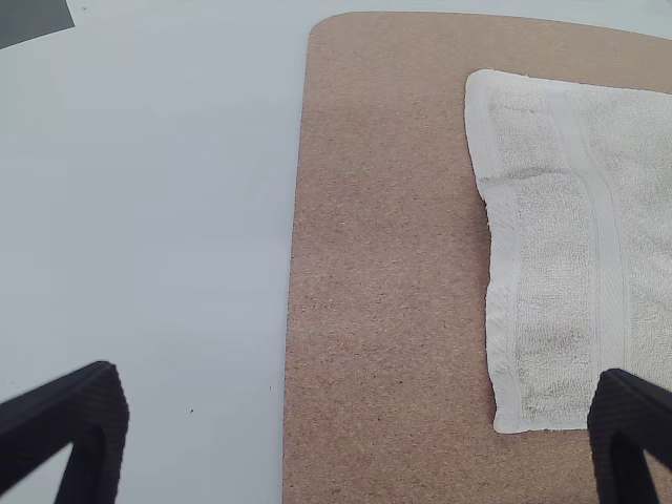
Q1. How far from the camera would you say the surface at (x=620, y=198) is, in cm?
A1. approximately 35.4 centimetres

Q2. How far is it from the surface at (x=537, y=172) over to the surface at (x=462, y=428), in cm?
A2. approximately 17.8 centimetres

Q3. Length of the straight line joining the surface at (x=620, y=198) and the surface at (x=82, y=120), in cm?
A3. approximately 41.0 centimetres

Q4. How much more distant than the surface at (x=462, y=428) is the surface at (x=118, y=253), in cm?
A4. approximately 5.8 centimetres

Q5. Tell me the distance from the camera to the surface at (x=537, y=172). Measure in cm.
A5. approximately 36.5 centimetres

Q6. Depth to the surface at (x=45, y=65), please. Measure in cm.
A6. approximately 45.1 centimetres

